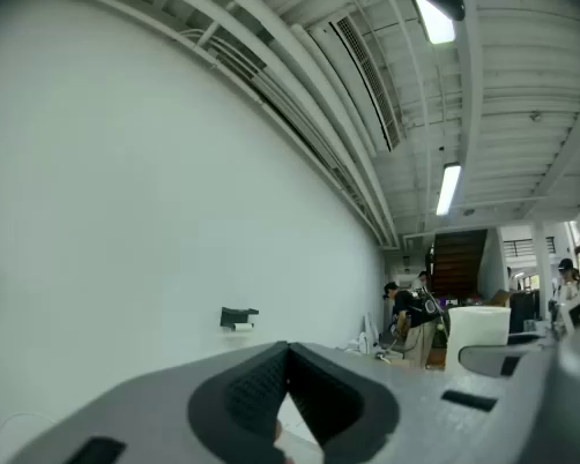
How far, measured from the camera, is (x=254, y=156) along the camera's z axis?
1139 mm

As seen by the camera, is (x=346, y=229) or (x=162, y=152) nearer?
(x=162, y=152)

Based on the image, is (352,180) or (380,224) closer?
(352,180)

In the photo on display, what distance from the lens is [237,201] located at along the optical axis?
972 millimetres

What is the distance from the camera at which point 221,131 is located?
0.948 meters

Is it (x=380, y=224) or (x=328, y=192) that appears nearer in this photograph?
(x=328, y=192)

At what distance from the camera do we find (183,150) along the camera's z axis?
752 mm

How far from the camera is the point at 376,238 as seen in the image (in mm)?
3930

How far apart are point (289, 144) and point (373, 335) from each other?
290.8cm

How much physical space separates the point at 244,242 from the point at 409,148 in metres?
2.117

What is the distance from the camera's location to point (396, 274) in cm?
527.7

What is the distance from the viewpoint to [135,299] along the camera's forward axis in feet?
1.621

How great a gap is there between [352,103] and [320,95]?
0.853 feet

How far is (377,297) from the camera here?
11.678 ft

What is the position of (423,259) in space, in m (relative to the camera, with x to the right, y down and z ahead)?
(4.286, 0.760, 4.728)

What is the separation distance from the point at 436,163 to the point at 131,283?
3001 millimetres

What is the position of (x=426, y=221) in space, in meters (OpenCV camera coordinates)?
(2.705, -0.291, 2.953)

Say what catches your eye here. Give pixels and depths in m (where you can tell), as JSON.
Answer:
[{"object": "point", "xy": [289, 357]}, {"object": "holder", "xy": [238, 316], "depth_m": 0.814}]
